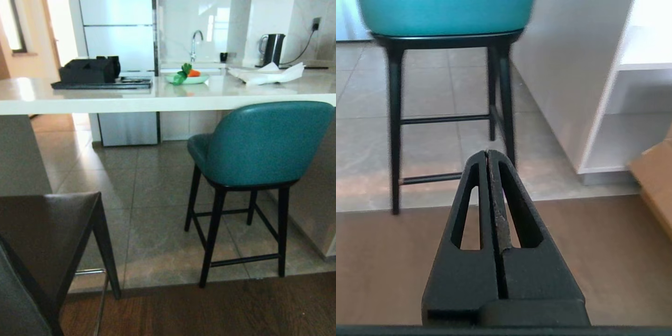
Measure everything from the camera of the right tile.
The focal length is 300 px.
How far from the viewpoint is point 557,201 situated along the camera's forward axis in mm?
1078

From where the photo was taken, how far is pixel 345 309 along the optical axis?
0.707m

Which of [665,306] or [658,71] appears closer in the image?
[665,306]

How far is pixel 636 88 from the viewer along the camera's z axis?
1258 mm

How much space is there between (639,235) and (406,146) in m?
0.912

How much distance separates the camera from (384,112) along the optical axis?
1424mm

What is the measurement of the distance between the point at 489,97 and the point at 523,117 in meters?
0.372

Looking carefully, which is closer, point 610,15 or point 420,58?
point 610,15

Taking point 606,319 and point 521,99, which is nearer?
point 606,319

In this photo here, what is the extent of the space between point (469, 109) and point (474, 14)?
0.904 meters

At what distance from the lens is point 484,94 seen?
1.662 meters

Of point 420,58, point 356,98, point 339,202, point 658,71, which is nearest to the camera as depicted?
point 339,202

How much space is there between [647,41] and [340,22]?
207.7 cm

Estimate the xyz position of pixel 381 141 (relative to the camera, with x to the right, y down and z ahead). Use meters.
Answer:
(-0.528, -0.112, 1.245)

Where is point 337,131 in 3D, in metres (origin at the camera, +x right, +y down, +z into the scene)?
(-0.757, -0.167, 1.277)

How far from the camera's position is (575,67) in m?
1.002

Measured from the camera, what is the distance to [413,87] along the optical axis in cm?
166.6

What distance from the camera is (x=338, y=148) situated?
1.183 metres

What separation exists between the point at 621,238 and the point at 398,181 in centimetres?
70.7

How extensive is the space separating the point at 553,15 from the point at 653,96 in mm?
517

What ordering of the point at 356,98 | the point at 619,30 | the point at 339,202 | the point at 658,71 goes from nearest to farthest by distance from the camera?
the point at 619,30 → the point at 339,202 → the point at 658,71 → the point at 356,98

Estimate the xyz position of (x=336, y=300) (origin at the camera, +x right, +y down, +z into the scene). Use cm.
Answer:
(-43.1, 34.2, 71.9)

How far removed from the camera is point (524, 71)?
61.73 inches
